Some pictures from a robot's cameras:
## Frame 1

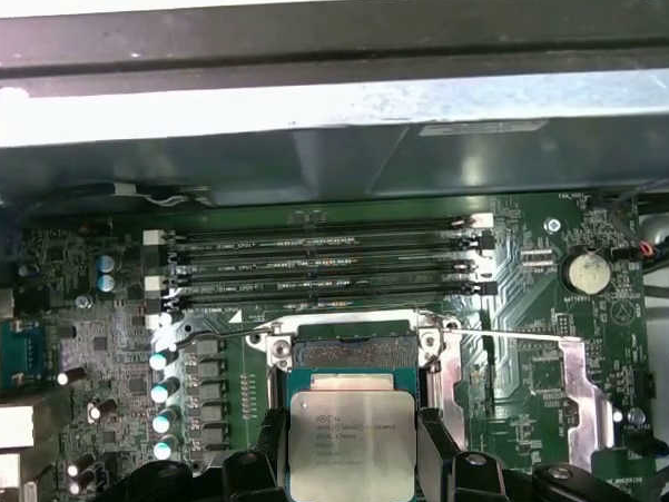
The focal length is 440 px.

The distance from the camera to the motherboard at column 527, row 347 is 21.6 cm.
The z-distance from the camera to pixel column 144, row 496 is 9.6 cm.
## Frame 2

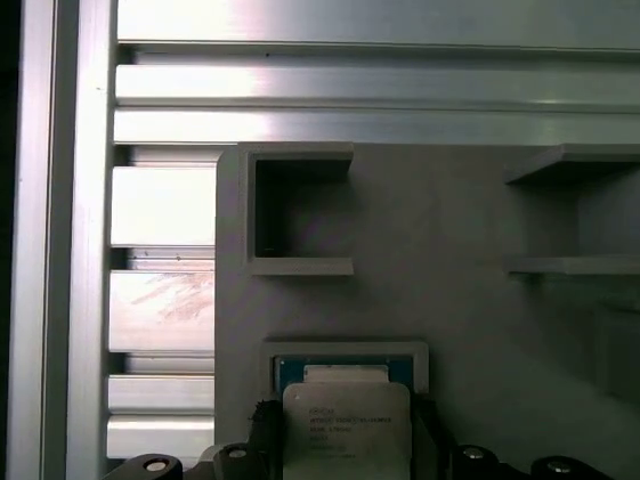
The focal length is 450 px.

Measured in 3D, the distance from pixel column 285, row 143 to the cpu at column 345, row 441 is 9.8 cm.
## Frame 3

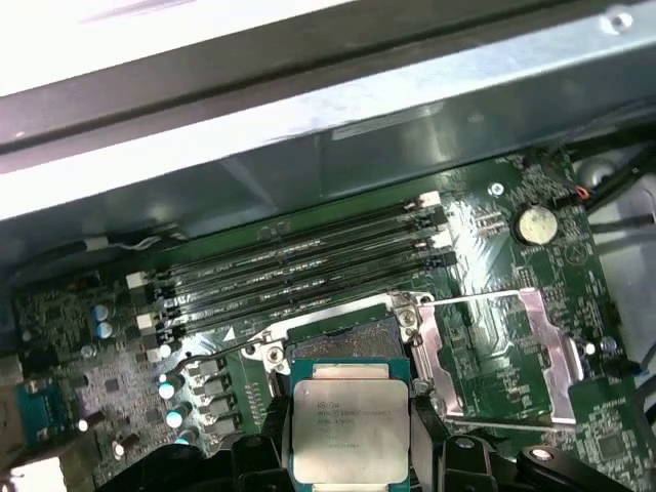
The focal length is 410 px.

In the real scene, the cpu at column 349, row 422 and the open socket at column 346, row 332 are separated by 6.3 cm, point to point.
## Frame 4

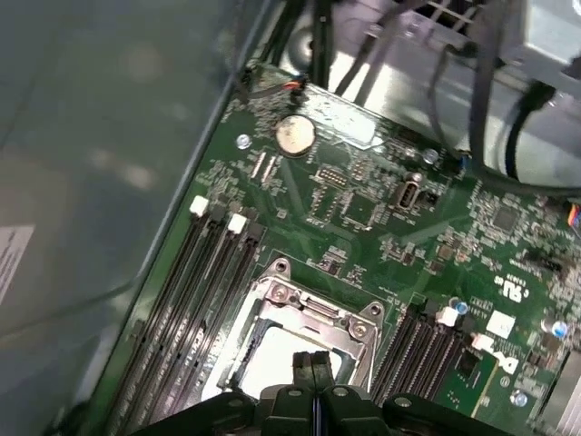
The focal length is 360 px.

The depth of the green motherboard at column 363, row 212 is 19.5 cm.
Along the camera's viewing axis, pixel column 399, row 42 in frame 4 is 20.8 cm out.
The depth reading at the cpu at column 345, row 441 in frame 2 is 14.9 cm.
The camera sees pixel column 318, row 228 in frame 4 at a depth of 19.5 cm.
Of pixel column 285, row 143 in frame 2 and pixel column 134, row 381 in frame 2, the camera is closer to pixel column 285, row 143 in frame 2.
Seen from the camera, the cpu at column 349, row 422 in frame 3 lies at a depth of 15.1 cm.
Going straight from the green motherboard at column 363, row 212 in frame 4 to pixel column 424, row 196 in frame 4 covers 3.3 cm.
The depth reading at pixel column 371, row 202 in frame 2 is 16.9 cm.
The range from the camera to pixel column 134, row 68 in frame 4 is 10.3 cm.
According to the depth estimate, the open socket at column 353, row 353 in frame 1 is 21.0 cm from the camera.
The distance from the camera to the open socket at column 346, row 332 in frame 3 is 21.0 cm.
